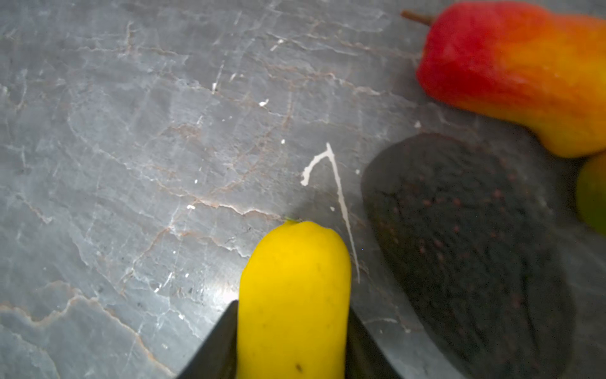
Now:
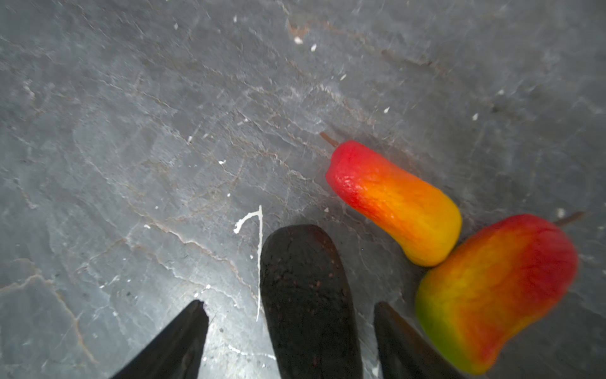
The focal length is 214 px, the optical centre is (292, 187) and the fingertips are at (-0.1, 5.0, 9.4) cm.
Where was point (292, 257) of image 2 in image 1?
[439, 170]
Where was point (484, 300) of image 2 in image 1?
out of view
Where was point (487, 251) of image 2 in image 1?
out of view
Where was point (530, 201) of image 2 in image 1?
out of view
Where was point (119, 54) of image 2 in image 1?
[94, 7]
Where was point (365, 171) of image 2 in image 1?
[504, 28]
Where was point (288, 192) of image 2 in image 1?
[360, 116]
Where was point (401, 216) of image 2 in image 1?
[572, 80]
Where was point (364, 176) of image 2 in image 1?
[505, 36]
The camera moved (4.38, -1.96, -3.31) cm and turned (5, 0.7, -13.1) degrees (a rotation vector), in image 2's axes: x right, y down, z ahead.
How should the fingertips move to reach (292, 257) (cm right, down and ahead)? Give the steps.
In image 1: (439, 170)
Lens distortion: small
With the camera's turn undone = (439, 170) rotated by (-5, -0.7, 13.1) degrees = (434, 222)
Disparity in x = 434 − 292 = 142 px
Pixels from centre = 434 − 292 = 142 px
Depth = (focal length × move right − pixels from centre × move ahead) / disparity = (214 × 4.38 − 142 × (-3.31)) / 142 = (937.32 − (-470.02)) / 142 = 1407.34 / 142 = 9.9 cm
Right of the camera ≈ 0.0 cm
Down from the camera ≈ 3.0 cm
From the fingertips = (right, down, depth) − fingertips = (0.0, 3.0, 9.9) − (-0.1, 5.0, 9.4) = (0.1, -2.0, 0.5) cm
Between the fingers? maybe
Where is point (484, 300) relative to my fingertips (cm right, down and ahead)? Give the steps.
In image 1: out of view, so can't triangulate
Depth by eye ≈ 9.9 cm
Right of the camera ≈ 9.0 cm
Down from the camera ≈ 4.9 cm
From the fingertips = (right, down, depth) − fingertips = (9.0, 4.9, 9.9) − (-0.1, 5.0, 9.4) = (9.1, -0.1, 0.5) cm
Between the fingers? no
